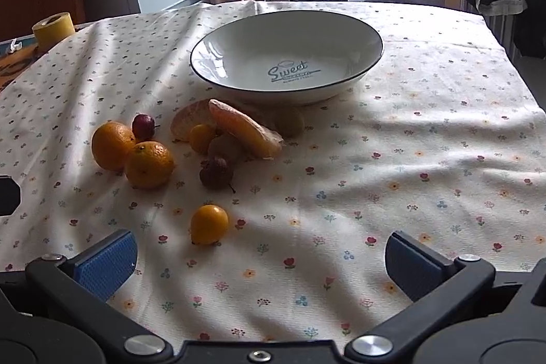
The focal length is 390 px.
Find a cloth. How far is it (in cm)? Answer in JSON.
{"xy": [440, 148], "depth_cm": 29.6}
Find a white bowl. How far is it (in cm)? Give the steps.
Location: (298, 56)
Opposite edges: (190, 56), (381, 56)
Span in pixels = 381 - 190 = 191 px
Physical span ≈ 19.8 cm
Depth = focal length * physical span / span in pixels = 390 * 19.8 / 191 = 40.4 cm
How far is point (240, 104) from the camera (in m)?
0.354
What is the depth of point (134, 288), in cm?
22.5
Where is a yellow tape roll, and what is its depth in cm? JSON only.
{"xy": [50, 31], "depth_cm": 61.7}
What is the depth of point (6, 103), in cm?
47.2
